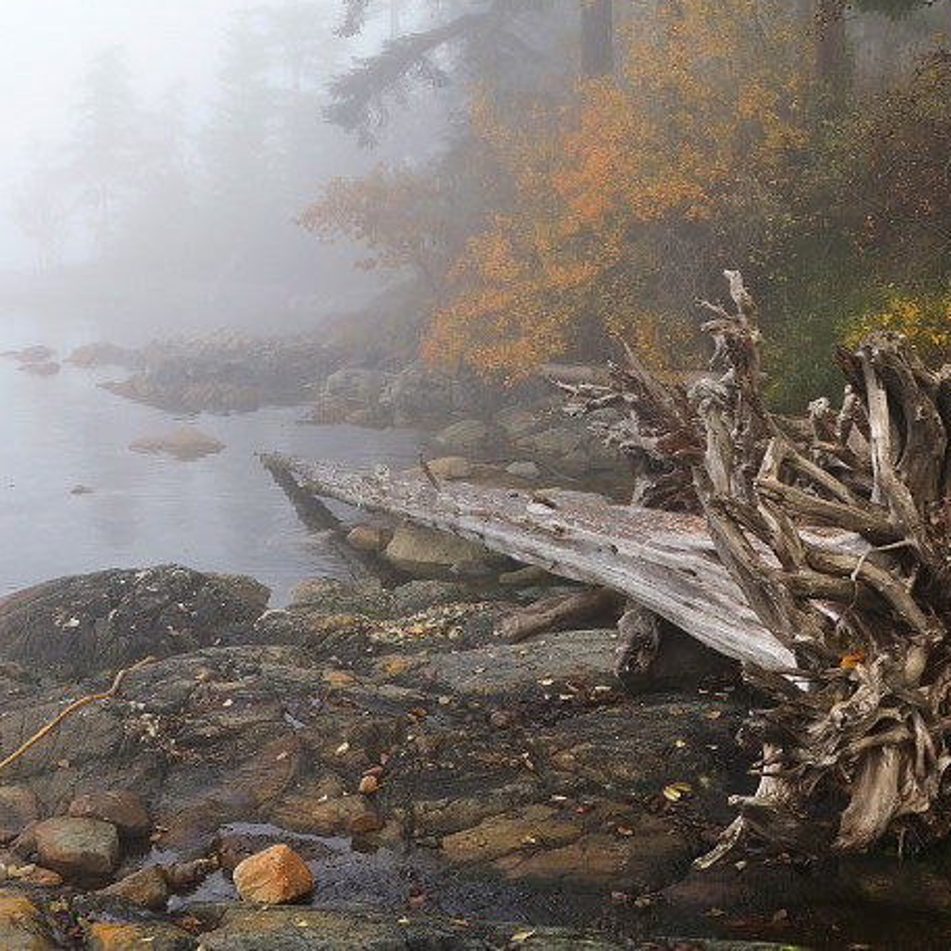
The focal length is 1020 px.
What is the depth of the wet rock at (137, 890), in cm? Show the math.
Opposite edges: (103, 891), (171, 891)
Actual span ≈ 42.5 cm
Span in pixels = 171 - 103 = 68 px
Distance from the camera = focal length × actual span / span in pixels = 1020 × 42.5 / 68 = 637.5 cm
